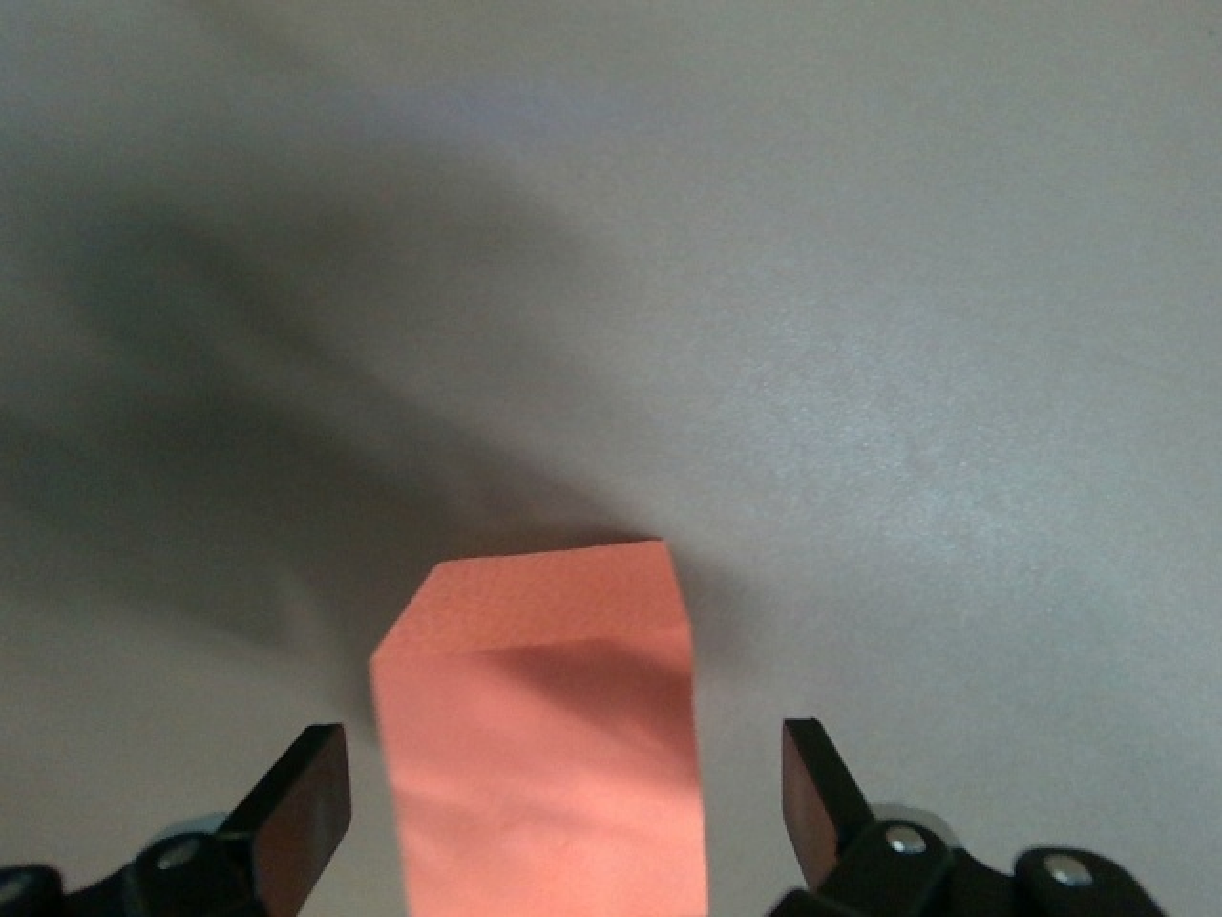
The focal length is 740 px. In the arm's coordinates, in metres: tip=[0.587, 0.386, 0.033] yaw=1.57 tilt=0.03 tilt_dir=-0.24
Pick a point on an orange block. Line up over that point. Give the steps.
Orange block: at (531, 673)
Going straight down, the gripper lands at: (567, 730)
Offset right in the picture: about -0.004 m
Offset up in the picture: about 0.025 m
Picture right, in the arm's axes = (cos(yaw), sin(yaw)) = (cos(1.57), sin(1.57)) = (0.001, 1.000)
Picture up, in the arm's axes = (-sin(yaw), cos(yaw)) = (-1.000, 0.001)
Move = offset right * picture right + offset up * picture up = -0.004 * (0.001, 1.000) + 0.025 * (-1.000, 0.001) = (-0.025, -0.004) m
New position = tip + move = (0.587, 0.386) + (-0.025, -0.004) = (0.562, 0.382) m
Distance to move = sqrt((-0.025)^2 + (-0.004)^2) = 0.025 m
Lined up to begin with (within 0.02 m)? 0.025 >= 0.02, so no
